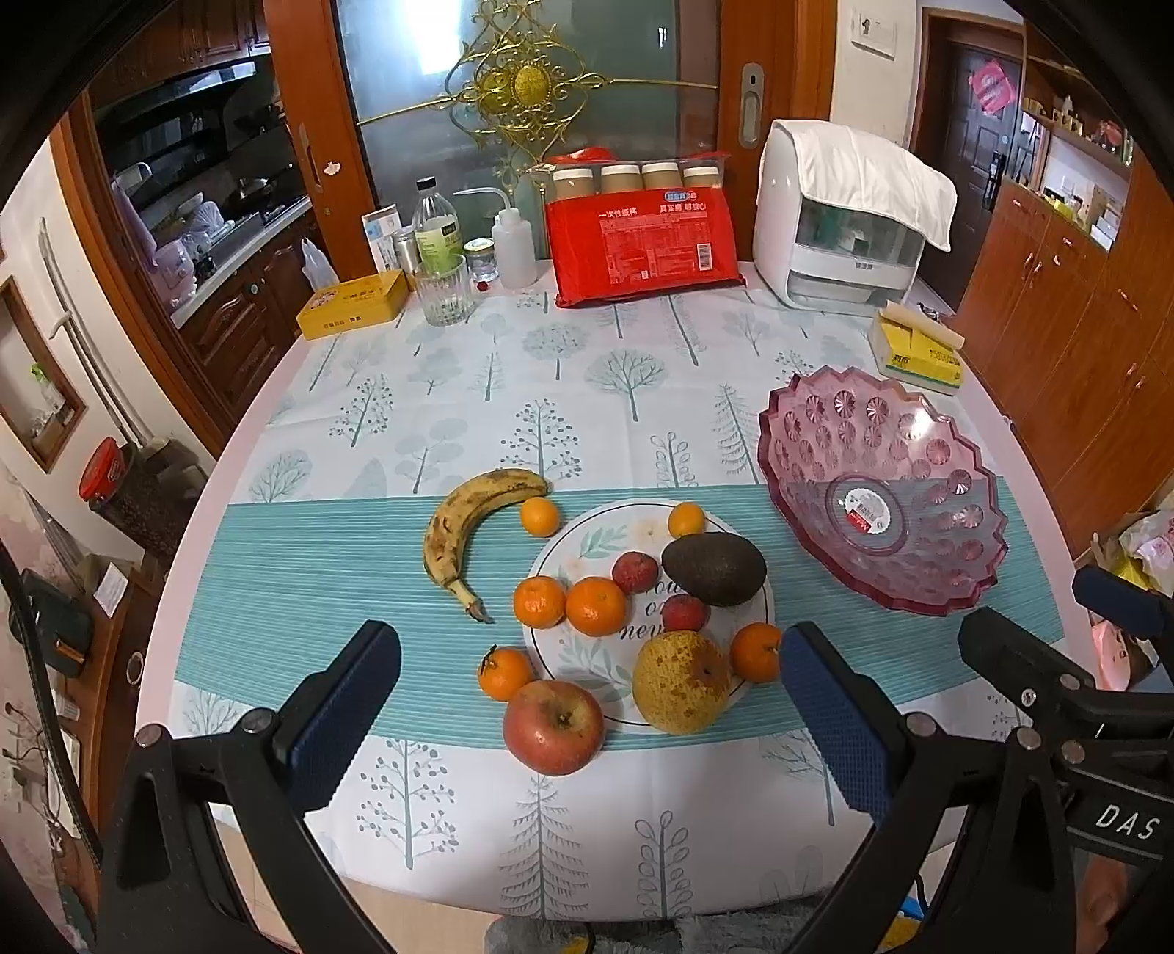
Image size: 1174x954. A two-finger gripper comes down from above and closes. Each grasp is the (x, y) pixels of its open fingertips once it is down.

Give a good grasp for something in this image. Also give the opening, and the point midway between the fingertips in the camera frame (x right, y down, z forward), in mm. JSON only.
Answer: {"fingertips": [[511, 532], [572, 517]], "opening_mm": 54, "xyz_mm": [-36, 24, 390]}

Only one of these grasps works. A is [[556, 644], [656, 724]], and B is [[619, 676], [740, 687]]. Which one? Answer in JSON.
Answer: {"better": "B", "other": "finger_hits_object"}

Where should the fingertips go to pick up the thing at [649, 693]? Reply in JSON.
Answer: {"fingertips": [[626, 647], [730, 721]]}

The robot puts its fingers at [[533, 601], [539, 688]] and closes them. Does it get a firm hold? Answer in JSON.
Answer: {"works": false, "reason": "finger_hits_object"}

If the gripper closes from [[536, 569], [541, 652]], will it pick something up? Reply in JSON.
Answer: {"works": true}

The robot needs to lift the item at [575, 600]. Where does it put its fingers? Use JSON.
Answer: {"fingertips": [[566, 648], [573, 579]]}

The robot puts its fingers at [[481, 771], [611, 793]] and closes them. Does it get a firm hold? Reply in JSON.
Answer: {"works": false, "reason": "slips"}

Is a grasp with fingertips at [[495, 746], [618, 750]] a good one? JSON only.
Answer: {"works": true}

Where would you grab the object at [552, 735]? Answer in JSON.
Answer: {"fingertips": [[513, 774], [599, 683]]}

